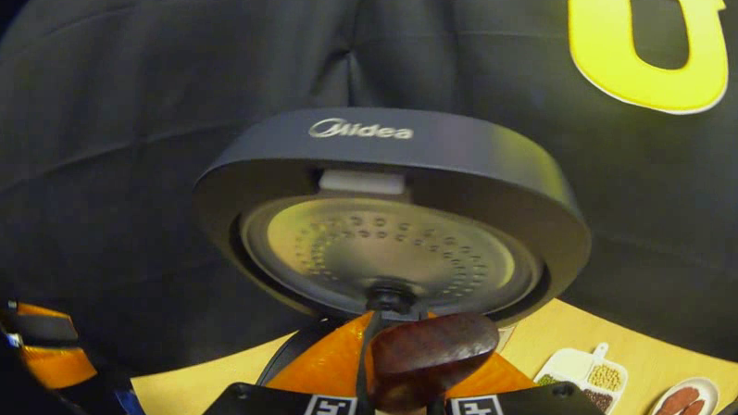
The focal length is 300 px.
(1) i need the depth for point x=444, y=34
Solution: Approx. 44.4 centimeters.
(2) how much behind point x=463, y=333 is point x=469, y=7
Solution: Approx. 32.0 centimeters.
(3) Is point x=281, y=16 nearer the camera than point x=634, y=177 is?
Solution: No.
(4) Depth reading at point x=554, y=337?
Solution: Approx. 38.8 centimeters.
